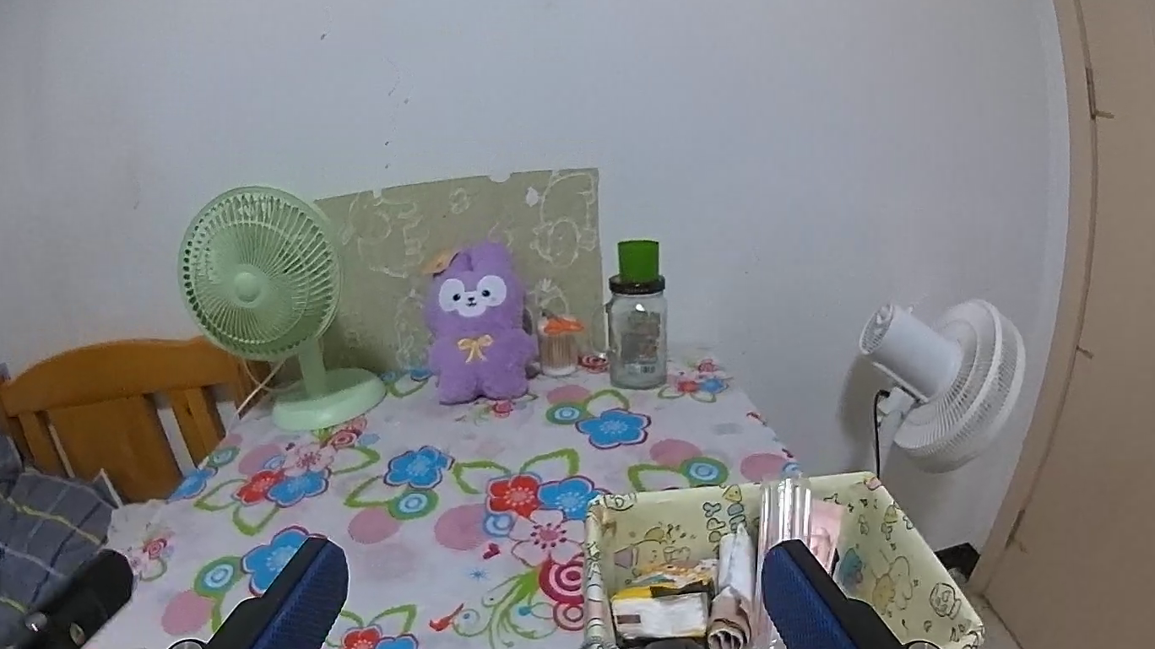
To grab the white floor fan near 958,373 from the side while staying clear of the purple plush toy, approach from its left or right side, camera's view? Right.
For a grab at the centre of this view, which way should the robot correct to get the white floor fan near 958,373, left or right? Right.
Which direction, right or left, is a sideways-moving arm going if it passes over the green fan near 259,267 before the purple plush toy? Right.
